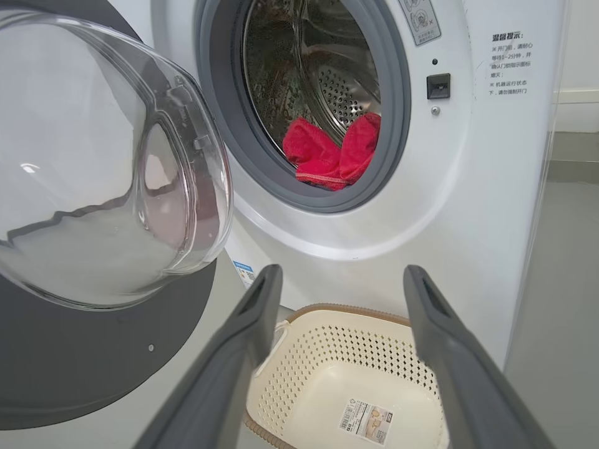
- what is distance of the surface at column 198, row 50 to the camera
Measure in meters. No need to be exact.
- About 0.49 meters
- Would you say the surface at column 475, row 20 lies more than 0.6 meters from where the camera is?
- Nope
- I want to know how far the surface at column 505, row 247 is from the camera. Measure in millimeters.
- About 323 millimeters
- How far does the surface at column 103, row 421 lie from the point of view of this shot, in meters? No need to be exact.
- About 0.65 meters
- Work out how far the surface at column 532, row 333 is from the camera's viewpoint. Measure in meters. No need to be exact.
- About 0.53 meters
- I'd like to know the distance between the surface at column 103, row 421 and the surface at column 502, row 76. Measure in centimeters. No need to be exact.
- About 89 centimeters
